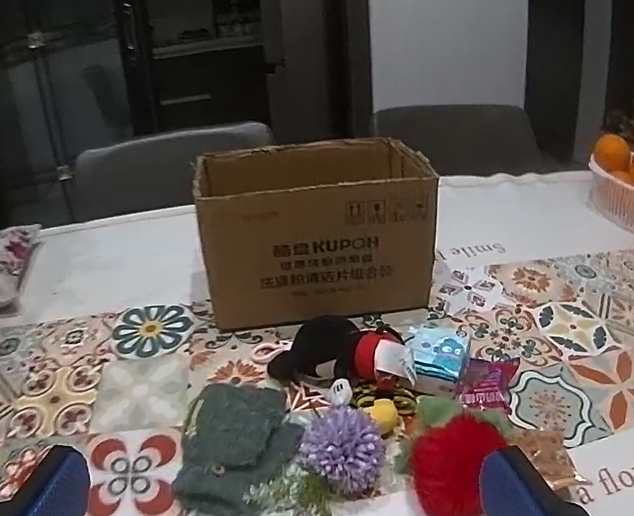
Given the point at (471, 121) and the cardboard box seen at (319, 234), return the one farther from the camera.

point at (471, 121)

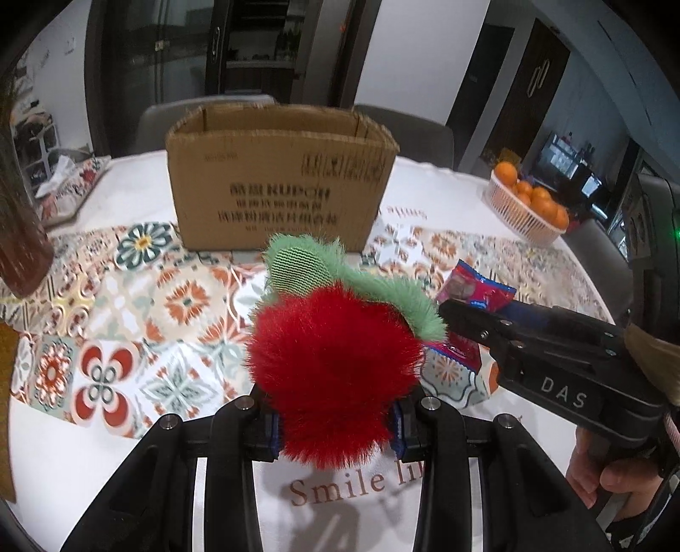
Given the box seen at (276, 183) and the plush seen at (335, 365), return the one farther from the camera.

box

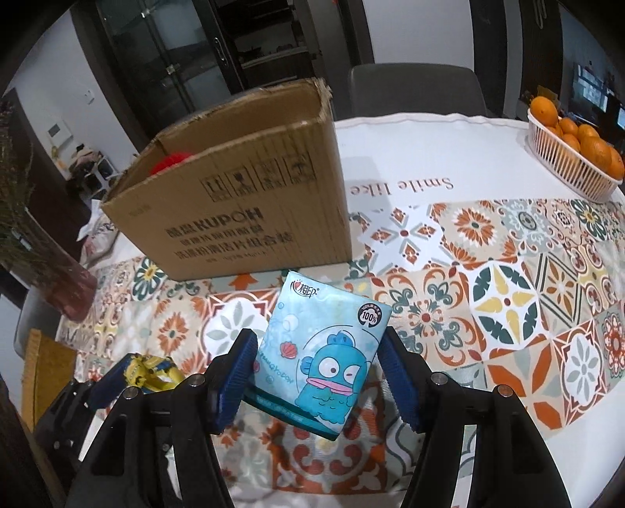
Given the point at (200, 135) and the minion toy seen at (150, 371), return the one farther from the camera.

point at (200, 135)

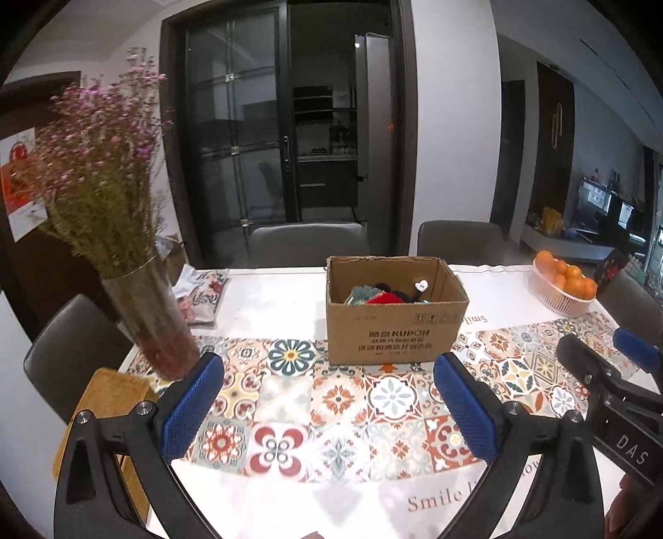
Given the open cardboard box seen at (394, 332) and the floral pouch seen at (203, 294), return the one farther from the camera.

floral pouch

